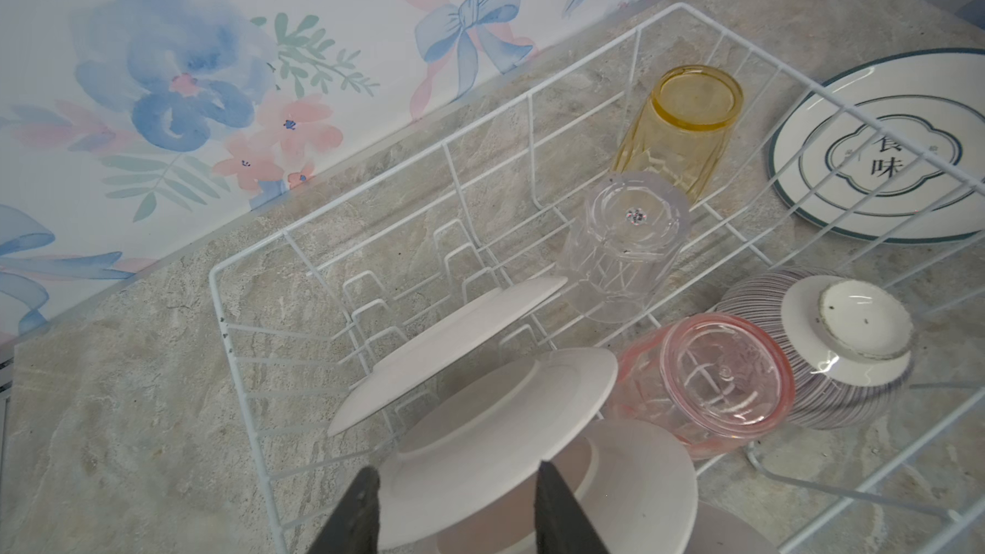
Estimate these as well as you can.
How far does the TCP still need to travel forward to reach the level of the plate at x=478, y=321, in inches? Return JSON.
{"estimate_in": 3.8}
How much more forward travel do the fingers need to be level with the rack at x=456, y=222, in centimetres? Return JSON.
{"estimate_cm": 31.9}
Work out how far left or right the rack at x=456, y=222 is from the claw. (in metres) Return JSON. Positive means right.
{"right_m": 0.012}
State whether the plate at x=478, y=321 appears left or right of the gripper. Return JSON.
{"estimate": "right"}
